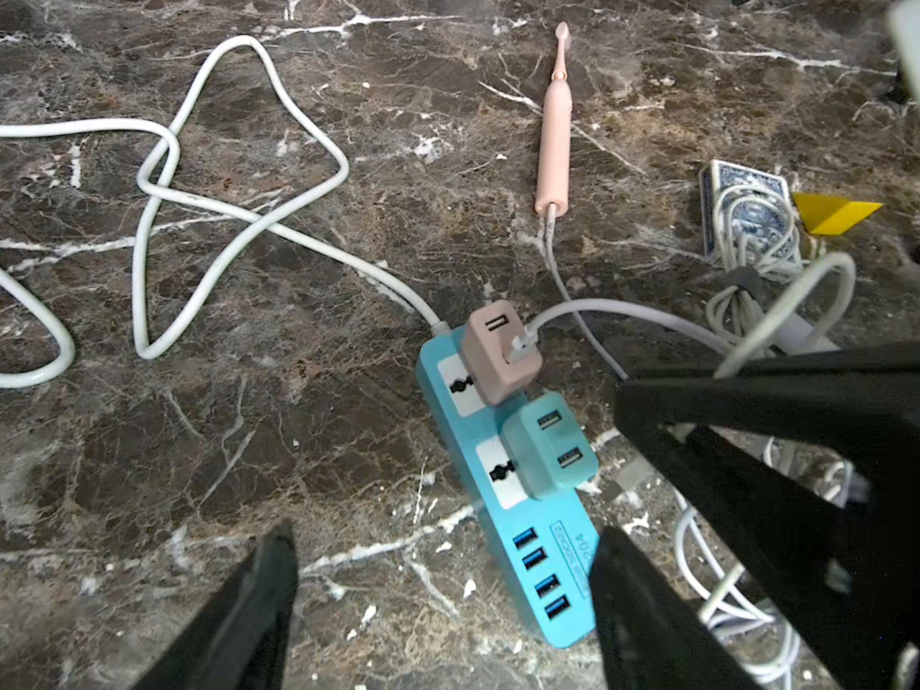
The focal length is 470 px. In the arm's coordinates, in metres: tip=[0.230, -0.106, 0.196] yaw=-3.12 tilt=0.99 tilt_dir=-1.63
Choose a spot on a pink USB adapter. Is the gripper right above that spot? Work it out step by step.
Pink USB adapter: pixel (499, 351)
Spot straight below the gripper: (392, 558)
Gap right in the image ≈ 0.047 m
Gap up in the image ≈ 0.085 m
Image right, in the arm's axes = (cos(yaw), sin(yaw)) = (cos(-3.12), sin(-3.12)) = (-1.000, -0.022)
Image up, in the arm's axes = (-sin(yaw), cos(yaw)) = (0.022, -1.000)
Move = gap right · image right + gap up · image up = 0.047 · (-1.000, -0.022) + 0.085 · (0.022, -1.000) = (-0.045, -0.086) m
Target = tip + move = (0.230, -0.106) + (-0.045, -0.086) = (0.185, -0.192) m
Distance to move = √((-0.045)² + (-0.086)²) = 0.097 m
Lined up (within 0.02 m)? 0.097 ≥ 0.02, so no
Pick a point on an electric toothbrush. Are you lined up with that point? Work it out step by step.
Electric toothbrush: pixel (552, 146)
Spot straight below the gripper: (392, 558)
Gap right in the image ≈ 0.118 m
Gap up in the image ≈ 0.278 m
Image right, in the arm's axes = (cos(yaw), sin(yaw)) = (cos(-3.12), sin(-3.12)) = (-1.000, -0.022)
Image up, in the arm's axes = (-sin(yaw), cos(yaw)) = (0.022, -1.000)
Move = gap right · image right + gap up · image up = 0.118 · (-1.000, -0.022) + 0.278 · (0.022, -1.000) = (-0.112, -0.281) m
Target = tip + move = (0.230, -0.106) + (-0.112, -0.281) = (0.118, -0.387) m
Distance to move = √((-0.112)² + (-0.281)²) = 0.302 m
Lined up (within 0.02 m)? 0.302 ≥ 0.02, so no
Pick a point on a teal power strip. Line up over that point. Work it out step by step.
Teal power strip: pixel (506, 529)
Spot straight below the gripper: (392, 558)
Gap right in the image ≈ 0.057 m
Gap up in the image ≈ 0.012 m
Image right, in the arm's axes = (cos(yaw), sin(yaw)) = (cos(-3.12), sin(-3.12)) = (-1.000, -0.022)
Image up, in the arm's axes = (-sin(yaw), cos(yaw)) = (0.022, -1.000)
Move = gap right · image right + gap up · image up = 0.057 · (-1.000, -0.022) + 0.012 · (0.022, -1.000) = (-0.057, -0.013) m
Target = tip + move = (0.230, -0.106) + (-0.057, -0.013) = (0.173, -0.119) m
Distance to move = √((-0.057)² + (-0.013)²) = 0.058 m
Lined up before moving (within 0.02 m)? 0.058 ≥ 0.02, so no
